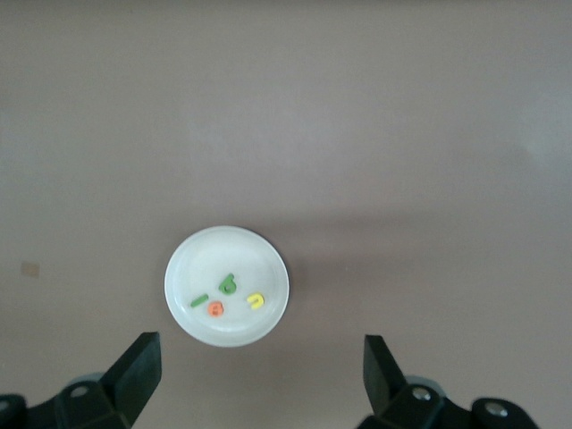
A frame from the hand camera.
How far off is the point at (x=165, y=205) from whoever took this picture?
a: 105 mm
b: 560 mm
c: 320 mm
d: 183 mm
b
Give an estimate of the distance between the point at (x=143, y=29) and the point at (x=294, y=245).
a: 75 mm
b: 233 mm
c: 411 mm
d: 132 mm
c
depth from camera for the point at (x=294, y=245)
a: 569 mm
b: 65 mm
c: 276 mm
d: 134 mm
a
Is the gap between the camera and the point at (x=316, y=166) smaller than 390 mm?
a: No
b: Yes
a
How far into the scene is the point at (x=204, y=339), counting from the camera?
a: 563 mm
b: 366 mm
a
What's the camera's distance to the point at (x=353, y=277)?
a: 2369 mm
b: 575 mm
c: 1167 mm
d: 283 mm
b
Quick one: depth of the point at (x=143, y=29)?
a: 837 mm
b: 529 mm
b
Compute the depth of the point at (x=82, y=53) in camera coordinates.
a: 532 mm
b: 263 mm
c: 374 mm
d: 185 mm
a
